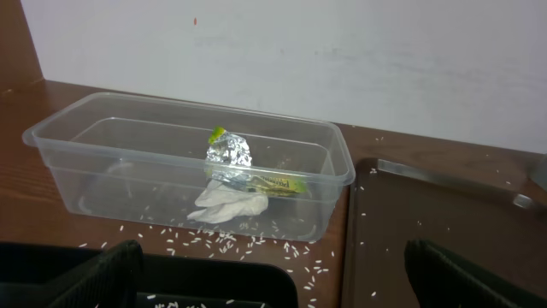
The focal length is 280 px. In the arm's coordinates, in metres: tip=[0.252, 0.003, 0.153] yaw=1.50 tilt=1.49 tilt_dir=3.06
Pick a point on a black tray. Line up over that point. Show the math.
Black tray: at (223, 278)
Where the gripper would land: below the picture
Gap right in the picture ≈ -0.023 m
Gap up in the picture ≈ 0.082 m
Picture right, in the arm's axes = (cos(yaw), sin(yaw)) = (cos(1.50), sin(1.50)) = (0.071, 0.997)
Picture up, in the arm's axes = (-sin(yaw), cos(yaw)) = (-0.997, 0.071)
Move = gap right × picture right + gap up × picture up = -0.023 × (0.071, 0.997) + 0.082 × (-0.997, 0.071) = (-0.083, -0.017) m
Goal = tip + move = (0.252, 0.003) + (-0.083, -0.017) = (0.169, -0.014) m
Length of the move = √((-0.083)² + (-0.017)²) = 0.085 m
Lined up before the move (within 0.02 m)? 0.085 ≥ 0.02, so no
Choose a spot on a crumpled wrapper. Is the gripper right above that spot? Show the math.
Crumpled wrapper: at (229, 154)
Where the gripper would land: below the picture
Gap right in the picture ≈ -0.043 m
Gap up in the picture ≈ 0.253 m
Picture right, in the arm's axes = (cos(yaw), sin(yaw)) = (cos(1.50), sin(1.50)) = (0.071, 0.997)
Picture up, in the arm's axes = (-sin(yaw), cos(yaw)) = (-0.997, 0.071)
Move = gap right × picture right + gap up × picture up = -0.043 × (0.071, 0.997) + 0.253 × (-0.997, 0.071) = (-0.255, -0.025) m
Goal = tip + move = (0.252, 0.003) + (-0.255, -0.025) = (-0.003, -0.022) m
Length of the move = √((-0.255)² + (-0.025)²) = 0.256 m
Lined up (within 0.02 m)? 0.256 ≥ 0.02, so no
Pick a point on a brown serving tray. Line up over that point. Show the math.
Brown serving tray: at (427, 215)
Where the gripper would land: below the picture
Gap right in the picture ≈ 0.239 m
Gap up in the picture ≈ 0.221 m
Picture right, in the arm's axes = (cos(yaw), sin(yaw)) = (cos(1.50), sin(1.50)) = (0.071, 0.997)
Picture up, in the arm's axes = (-sin(yaw), cos(yaw)) = (-0.997, 0.071)
Move = gap right × picture right + gap up × picture up = 0.239 × (0.071, 0.997) + 0.221 × (-0.997, 0.071) = (-0.203, 0.254) m
Goal = tip + move = (0.252, 0.003) + (-0.203, 0.254) = (0.049, 0.257) m
Length of the move = √((-0.203)² + 0.254²) = 0.325 m
Lined up before the move (within 0.02 m)? 0.325 ≥ 0.02, so no
